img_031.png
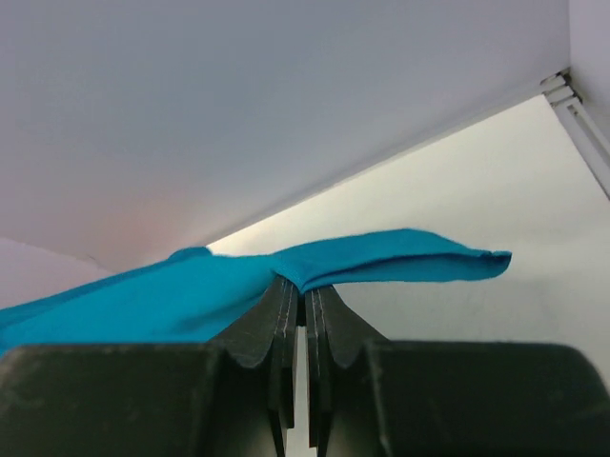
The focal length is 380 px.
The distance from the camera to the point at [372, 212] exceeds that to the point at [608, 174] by 20.8 cm.
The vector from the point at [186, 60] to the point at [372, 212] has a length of 44.1 cm.
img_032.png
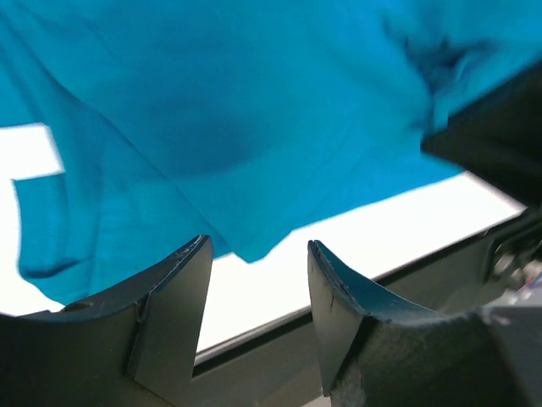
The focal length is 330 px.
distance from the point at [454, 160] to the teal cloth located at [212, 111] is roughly 14.8 cm
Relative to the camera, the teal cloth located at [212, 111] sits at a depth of 19.1 cm.
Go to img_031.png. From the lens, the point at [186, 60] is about 57.4 cm away.
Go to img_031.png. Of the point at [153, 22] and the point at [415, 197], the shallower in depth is the point at [153, 22].
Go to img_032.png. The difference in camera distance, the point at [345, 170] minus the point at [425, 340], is 20.9 cm.
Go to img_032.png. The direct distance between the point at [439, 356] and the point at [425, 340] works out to 0.3 cm.
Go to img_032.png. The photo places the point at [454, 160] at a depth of 20.2 cm.
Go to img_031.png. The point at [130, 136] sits 68.7 cm from the camera.
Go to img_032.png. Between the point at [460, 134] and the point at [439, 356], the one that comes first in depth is the point at [439, 356].
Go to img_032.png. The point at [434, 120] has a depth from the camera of 26.0 cm.
